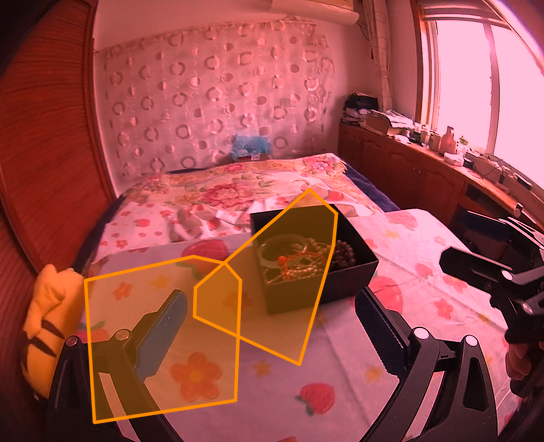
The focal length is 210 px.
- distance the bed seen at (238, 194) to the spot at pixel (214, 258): 32 inches
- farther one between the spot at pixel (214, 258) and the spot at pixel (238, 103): the spot at pixel (238, 103)
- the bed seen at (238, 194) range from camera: 42 inches
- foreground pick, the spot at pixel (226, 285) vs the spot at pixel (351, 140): the spot at pixel (226, 285)
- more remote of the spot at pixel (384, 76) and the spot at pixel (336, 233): the spot at pixel (384, 76)
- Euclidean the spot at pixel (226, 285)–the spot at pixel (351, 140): 82 inches
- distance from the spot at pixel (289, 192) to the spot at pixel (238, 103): 49 inches
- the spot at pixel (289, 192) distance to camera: 42 inches
